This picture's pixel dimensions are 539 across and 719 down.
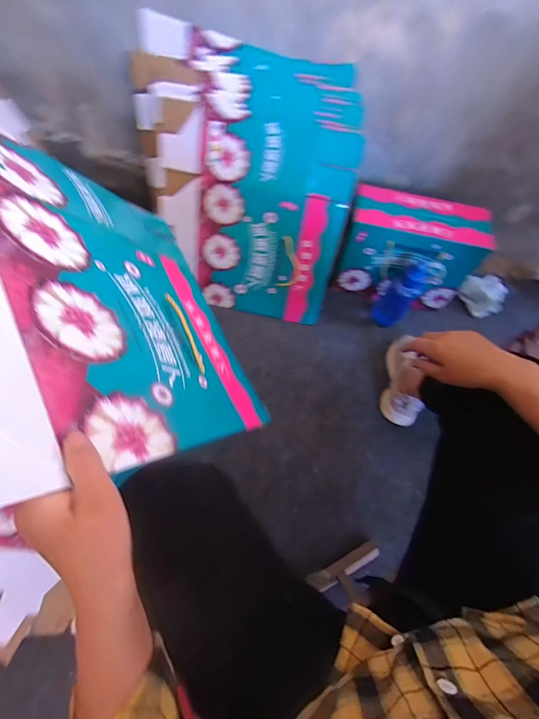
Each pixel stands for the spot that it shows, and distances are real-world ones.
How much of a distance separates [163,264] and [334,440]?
1.806 ft

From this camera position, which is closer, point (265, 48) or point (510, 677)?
point (510, 677)

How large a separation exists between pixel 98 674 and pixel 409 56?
1.051 metres

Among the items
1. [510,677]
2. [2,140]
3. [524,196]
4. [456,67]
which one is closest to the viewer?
[510,677]

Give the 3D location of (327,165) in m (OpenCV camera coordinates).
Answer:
(0.131, -0.439, 0.747)

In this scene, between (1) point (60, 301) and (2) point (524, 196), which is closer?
(1) point (60, 301)

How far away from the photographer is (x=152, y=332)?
1.379 feet

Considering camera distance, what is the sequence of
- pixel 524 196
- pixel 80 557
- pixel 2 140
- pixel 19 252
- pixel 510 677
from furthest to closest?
pixel 524 196 → pixel 2 140 → pixel 19 252 → pixel 510 677 → pixel 80 557

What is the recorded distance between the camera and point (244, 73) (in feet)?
2.321

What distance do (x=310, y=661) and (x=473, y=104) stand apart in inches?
43.70

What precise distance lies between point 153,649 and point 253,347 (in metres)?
0.700

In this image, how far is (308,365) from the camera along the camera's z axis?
899mm

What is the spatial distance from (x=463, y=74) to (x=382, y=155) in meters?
0.232

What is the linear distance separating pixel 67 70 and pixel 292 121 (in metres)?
0.565

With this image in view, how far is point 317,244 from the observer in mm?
843

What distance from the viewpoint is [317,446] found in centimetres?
79.3

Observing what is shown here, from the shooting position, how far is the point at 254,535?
47.5 cm

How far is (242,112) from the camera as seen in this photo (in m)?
0.716

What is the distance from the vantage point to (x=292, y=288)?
36.04 inches

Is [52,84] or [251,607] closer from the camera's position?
[251,607]

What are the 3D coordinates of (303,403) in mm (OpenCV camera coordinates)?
(87, 113, 845)

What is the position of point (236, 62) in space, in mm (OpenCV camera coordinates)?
(-71, -639, 709)

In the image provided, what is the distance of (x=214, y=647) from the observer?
39.2cm
